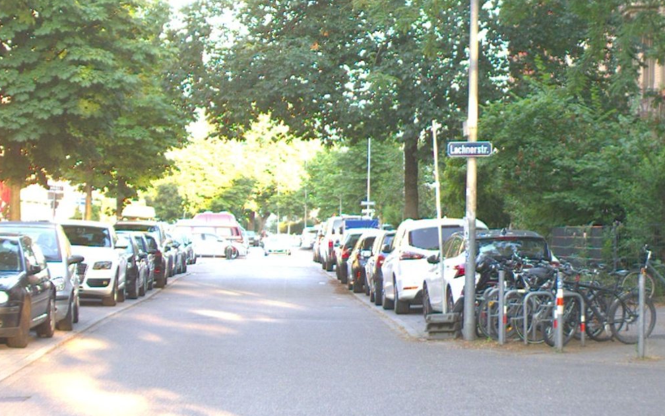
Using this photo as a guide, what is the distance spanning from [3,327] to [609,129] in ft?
76.9

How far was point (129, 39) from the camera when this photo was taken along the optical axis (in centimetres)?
4953

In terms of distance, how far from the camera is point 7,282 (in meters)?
27.9

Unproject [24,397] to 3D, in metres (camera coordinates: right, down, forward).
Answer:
(-2.72, 1.66, 19.94)

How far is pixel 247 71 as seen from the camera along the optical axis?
57764 mm

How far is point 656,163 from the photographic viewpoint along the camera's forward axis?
43021 mm

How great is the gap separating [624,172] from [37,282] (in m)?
22.0

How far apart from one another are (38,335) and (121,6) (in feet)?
61.7

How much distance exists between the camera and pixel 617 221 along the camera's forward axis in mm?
47242

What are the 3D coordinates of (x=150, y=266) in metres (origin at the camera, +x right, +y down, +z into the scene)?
(-3.84, 1.23, 47.71)

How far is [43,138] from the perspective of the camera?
48.1 metres

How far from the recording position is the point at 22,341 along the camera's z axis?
28.3 meters

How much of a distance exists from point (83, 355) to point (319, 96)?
3478 centimetres

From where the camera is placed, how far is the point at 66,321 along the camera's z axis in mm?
30821

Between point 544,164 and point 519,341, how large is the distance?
1838 cm

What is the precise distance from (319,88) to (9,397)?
37.9 metres

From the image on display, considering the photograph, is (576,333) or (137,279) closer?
(576,333)

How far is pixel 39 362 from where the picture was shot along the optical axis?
24755mm

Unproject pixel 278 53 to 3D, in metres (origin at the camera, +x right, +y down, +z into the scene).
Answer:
(-1.32, -3.78, 55.73)

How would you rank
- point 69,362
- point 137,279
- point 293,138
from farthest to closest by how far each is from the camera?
point 293,138 → point 137,279 → point 69,362

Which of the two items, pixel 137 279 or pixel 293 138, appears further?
pixel 293 138

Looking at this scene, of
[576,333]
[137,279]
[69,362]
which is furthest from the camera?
[137,279]
